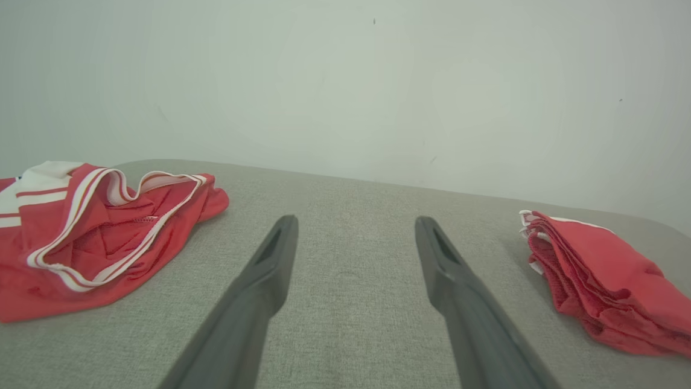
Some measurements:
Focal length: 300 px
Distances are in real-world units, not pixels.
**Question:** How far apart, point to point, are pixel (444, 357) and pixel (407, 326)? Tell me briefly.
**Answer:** The 3D distance between pixel (444, 357) and pixel (407, 326) comes to 3.5cm.

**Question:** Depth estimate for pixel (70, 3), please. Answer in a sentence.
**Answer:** Relative to the camera, pixel (70, 3) sits at a depth of 52.2cm.

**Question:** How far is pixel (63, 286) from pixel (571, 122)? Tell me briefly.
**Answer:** The distance from pixel (63, 286) to pixel (571, 122) is 87.6cm.

